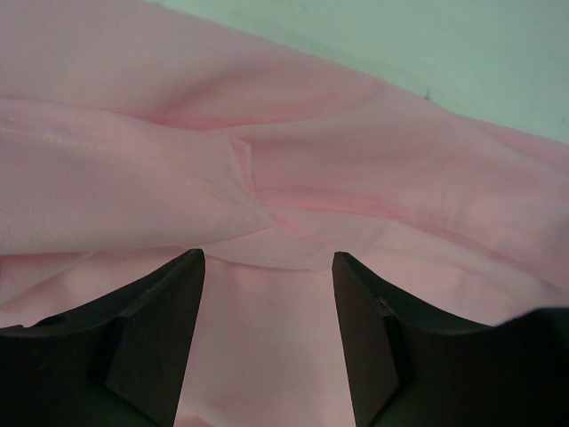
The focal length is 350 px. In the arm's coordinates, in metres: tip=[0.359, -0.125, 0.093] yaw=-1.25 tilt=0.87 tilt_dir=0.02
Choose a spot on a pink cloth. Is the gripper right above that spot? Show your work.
Pink cloth: at (164, 132)
Going straight down, the gripper lands at: (237, 241)
Gap right in the image ≈ -0.040 m
Gap up in the image ≈ 0.060 m
Image right, in the arm's axes = (cos(yaw), sin(yaw)) = (cos(-1.25), sin(-1.25)) = (0.315, -0.949)
Image up, in the arm's axes = (-sin(yaw), cos(yaw)) = (0.949, 0.315)
Move = gap right * image right + gap up * image up = -0.040 * (0.315, -0.949) + 0.060 * (0.949, 0.315) = (0.044, 0.057) m
Goal = tip + move = (0.359, -0.125) + (0.044, 0.057) = (0.403, -0.068) m
Length of the move = sqrt(0.044^2 + 0.057^2) = 0.072 m
Lined up (within 0.02 m)? 0.072 >= 0.02, so no
